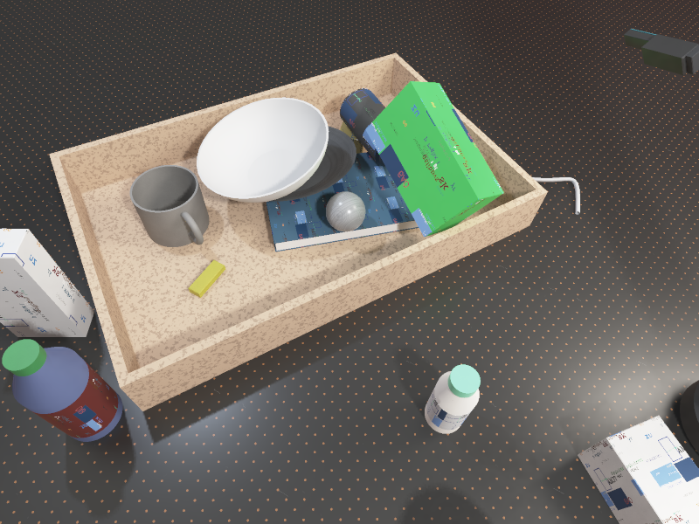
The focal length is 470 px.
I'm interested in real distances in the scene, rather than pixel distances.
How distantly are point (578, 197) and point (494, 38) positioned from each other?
493mm

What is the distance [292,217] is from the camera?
699mm

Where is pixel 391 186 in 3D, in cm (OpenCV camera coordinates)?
(6.5, -11.9, 74.5)

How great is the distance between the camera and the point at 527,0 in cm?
117.1

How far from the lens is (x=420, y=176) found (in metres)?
0.619

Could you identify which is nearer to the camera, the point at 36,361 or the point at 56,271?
the point at 36,361

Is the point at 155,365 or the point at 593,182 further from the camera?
the point at 593,182

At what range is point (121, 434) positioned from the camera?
21.00 inches

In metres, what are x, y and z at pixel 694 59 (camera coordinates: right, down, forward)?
(0.294, -0.172, 0.403)

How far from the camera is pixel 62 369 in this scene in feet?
1.449

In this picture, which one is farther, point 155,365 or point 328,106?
point 328,106

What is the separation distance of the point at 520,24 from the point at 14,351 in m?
1.162

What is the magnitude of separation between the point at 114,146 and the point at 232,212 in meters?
0.202

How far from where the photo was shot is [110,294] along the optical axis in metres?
0.603

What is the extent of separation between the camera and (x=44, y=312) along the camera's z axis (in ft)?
1.799

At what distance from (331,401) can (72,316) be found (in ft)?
1.074

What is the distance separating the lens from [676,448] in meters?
0.477
